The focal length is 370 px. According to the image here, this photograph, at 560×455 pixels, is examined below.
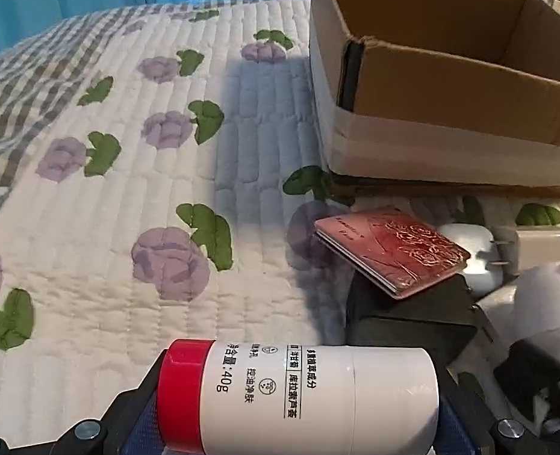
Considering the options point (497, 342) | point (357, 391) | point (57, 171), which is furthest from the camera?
point (57, 171)

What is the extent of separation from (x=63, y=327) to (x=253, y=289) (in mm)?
103

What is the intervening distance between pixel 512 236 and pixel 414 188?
0.07 metres

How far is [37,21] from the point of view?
95.2cm

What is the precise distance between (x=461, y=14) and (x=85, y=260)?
374mm

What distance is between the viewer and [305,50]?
34.7cm

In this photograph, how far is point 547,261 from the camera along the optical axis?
18.5 cm

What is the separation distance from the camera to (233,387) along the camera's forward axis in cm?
8.7

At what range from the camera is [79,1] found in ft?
3.92

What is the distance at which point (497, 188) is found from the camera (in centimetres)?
22.6

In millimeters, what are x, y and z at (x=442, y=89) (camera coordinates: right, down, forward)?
(78, -69, 161)

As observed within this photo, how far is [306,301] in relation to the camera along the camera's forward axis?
203mm

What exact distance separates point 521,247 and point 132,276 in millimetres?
221

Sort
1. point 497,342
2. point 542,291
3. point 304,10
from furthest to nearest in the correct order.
point 304,10 > point 497,342 > point 542,291

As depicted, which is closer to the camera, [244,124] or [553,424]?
[553,424]

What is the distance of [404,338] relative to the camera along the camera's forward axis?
172 millimetres

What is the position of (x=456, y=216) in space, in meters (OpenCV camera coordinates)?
(0.124, -0.009, 0.240)

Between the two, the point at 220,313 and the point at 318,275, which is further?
the point at 318,275

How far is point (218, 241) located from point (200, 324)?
0.05 metres

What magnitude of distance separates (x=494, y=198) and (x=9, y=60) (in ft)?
1.72

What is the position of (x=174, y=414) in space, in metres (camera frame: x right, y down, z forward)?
(-0.028, 0.048, 0.085)

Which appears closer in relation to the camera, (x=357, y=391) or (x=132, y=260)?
(x=357, y=391)

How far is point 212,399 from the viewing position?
8.5 cm
